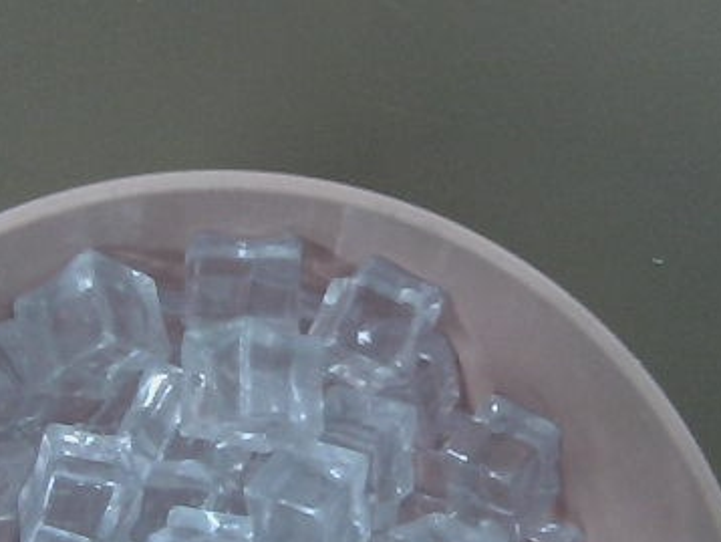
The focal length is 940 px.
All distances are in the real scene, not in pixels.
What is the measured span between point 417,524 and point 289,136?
11.6 cm

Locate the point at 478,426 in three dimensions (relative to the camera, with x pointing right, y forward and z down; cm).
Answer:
(2.7, 21.3, 3.6)

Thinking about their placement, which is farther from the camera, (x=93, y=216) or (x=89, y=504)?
(x=89, y=504)

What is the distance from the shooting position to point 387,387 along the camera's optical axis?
207mm

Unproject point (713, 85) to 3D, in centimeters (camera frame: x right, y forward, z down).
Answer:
(10.2, 27.8, -5.3)

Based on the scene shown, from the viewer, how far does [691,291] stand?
0.897 ft

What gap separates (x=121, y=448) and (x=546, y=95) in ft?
0.510

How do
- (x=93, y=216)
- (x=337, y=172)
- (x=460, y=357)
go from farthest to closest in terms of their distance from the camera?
1. (x=337, y=172)
2. (x=460, y=357)
3. (x=93, y=216)

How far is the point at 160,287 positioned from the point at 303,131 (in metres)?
0.085

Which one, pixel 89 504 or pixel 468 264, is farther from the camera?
pixel 89 504

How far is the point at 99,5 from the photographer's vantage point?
0.863 feet

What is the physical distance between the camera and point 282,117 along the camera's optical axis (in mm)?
266

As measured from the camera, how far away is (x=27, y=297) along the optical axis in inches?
7.53

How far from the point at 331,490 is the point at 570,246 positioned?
11.7 centimetres

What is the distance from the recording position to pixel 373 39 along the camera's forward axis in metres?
0.270

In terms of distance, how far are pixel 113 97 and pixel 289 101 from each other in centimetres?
4.8

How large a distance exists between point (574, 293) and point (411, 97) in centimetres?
7.3

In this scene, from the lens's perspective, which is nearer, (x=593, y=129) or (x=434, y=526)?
(x=434, y=526)

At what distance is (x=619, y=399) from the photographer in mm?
177

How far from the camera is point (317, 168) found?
266 mm

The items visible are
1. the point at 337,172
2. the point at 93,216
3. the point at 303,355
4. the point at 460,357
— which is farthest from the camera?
the point at 337,172

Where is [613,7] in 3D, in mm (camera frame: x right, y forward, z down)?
(73, 277, -76)

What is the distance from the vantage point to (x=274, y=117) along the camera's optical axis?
26.6 centimetres
